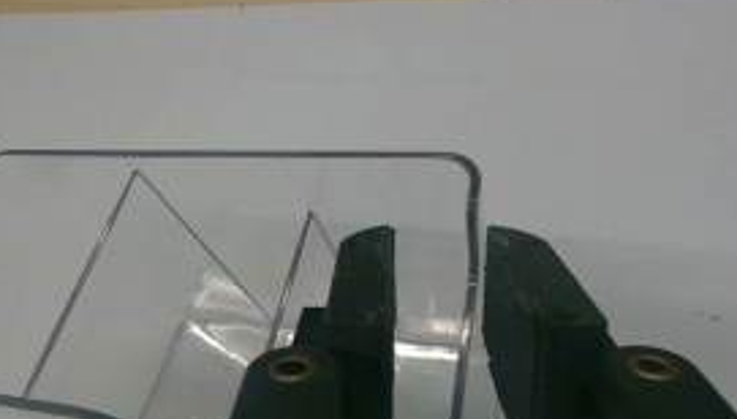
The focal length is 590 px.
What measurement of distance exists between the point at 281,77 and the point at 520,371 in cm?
25.4

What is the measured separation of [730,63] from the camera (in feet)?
0.790

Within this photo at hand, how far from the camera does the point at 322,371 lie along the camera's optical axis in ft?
0.230

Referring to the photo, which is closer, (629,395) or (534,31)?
(629,395)

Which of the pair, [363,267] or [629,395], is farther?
[363,267]

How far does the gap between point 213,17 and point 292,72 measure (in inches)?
3.27

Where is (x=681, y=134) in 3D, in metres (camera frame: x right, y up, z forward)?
(0.122, 0.029, 0.227)

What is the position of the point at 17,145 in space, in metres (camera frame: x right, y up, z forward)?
(-0.193, 0.035, 0.332)

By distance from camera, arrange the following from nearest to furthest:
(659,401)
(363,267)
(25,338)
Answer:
(659,401)
(363,267)
(25,338)

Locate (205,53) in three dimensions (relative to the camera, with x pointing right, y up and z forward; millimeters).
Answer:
(-91, 87, 338)

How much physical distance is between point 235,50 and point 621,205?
0.220 metres

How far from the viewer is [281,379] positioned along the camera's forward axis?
2.73 inches

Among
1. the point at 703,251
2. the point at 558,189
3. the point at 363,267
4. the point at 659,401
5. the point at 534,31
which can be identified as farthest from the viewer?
the point at 534,31

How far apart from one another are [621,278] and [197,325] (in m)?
0.160

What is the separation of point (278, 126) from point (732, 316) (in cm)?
20.4

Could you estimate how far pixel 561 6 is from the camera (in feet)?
0.938

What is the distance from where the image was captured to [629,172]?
0.223m

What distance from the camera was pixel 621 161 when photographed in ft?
0.745

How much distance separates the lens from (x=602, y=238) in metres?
0.210

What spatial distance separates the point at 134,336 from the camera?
0.780 feet

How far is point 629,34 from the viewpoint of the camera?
264 mm

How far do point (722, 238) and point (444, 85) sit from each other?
13.3cm
